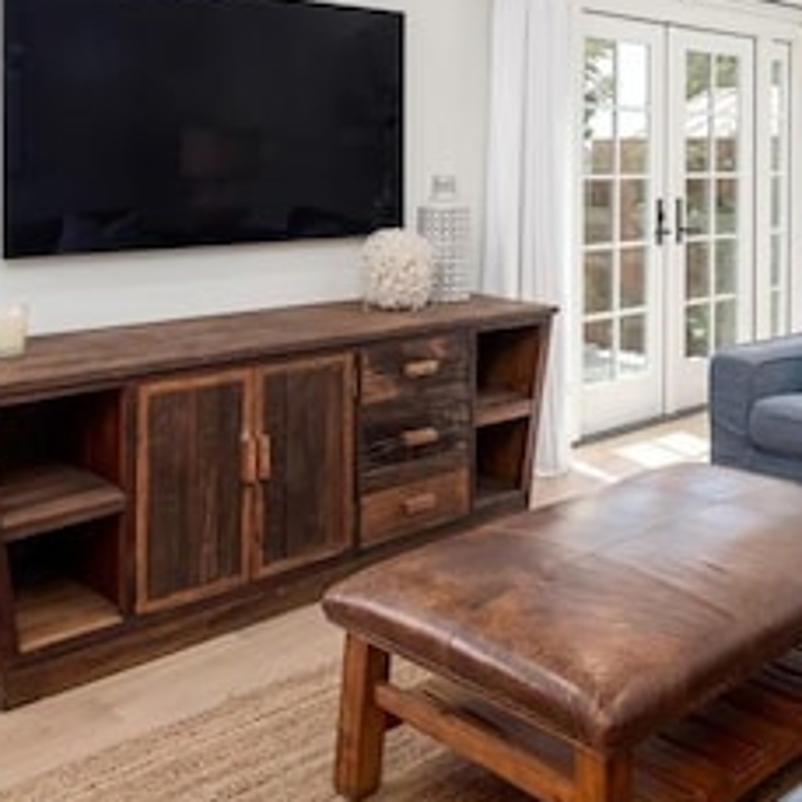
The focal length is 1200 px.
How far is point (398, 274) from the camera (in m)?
3.775
